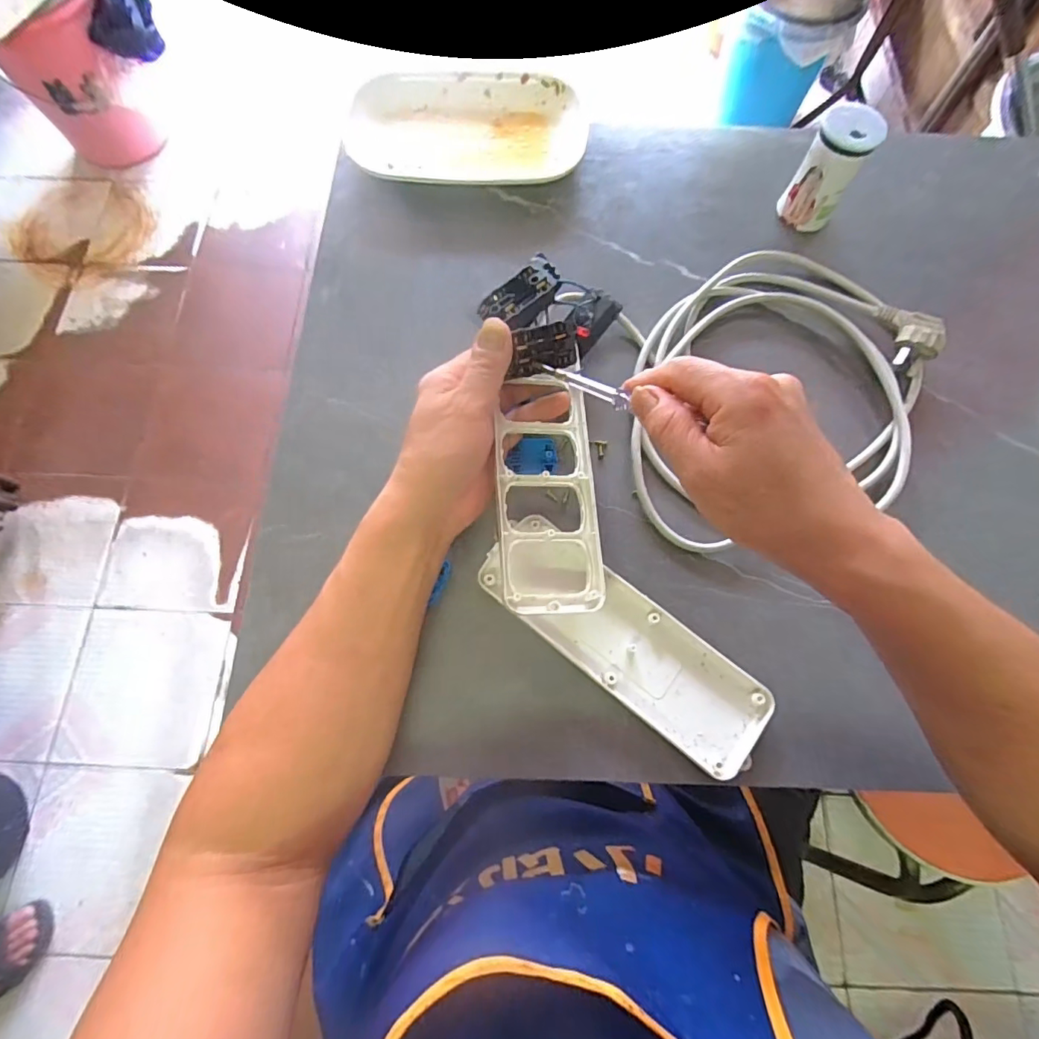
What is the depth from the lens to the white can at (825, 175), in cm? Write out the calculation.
Edge pixels: (868, 105), (786, 226)
Real size across the line of sight ≈ 12.5 cm
Size in pixels = √((868 − 786)² + (226 − 105)²) = 146 px
Focal length ≈ 510 px
Depth = focal length × real size / size in pixels = 510 × 12.5 / 146 = 43.7 cm
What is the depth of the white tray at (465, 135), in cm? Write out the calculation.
Edge pixels: (345, 128), (589, 128)
Real size across the line of sight ≈ 23.6 cm
Size in pixels = 589 − 345 = 244 px
Depth = focal length × real size / size in pixels = 510 × 23.6 / 244 = 49.3 cm
